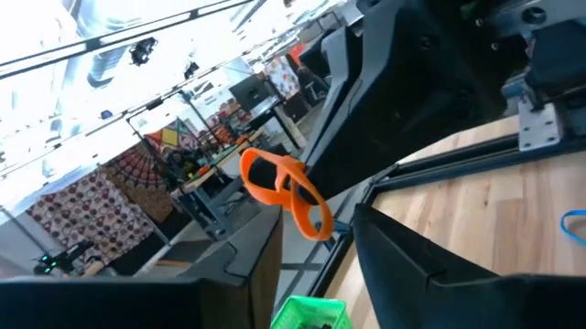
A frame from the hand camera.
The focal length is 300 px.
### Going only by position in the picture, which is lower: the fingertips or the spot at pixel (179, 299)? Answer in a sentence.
The spot at pixel (179, 299) is lower in the picture.

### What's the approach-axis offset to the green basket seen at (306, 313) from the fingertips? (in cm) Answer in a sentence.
The forward offset of the green basket seen at (306, 313) from the gripper's fingertips along the tool axis is 23.7 cm.

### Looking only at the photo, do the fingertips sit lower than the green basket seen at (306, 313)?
No.

